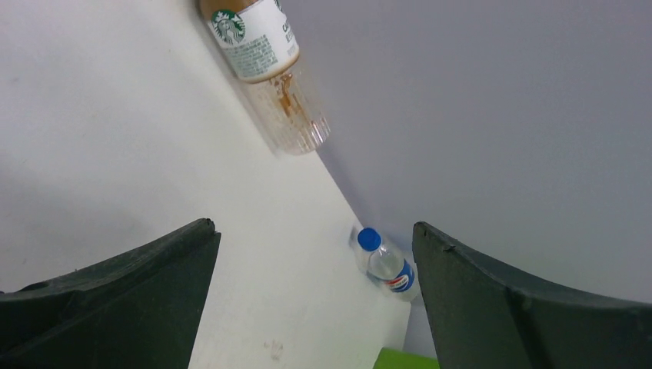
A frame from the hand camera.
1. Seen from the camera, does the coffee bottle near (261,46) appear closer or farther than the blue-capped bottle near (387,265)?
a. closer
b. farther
a
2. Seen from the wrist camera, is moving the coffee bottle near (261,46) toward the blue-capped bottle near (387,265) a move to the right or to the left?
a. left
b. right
b
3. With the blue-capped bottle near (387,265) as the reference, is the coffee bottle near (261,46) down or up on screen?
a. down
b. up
b
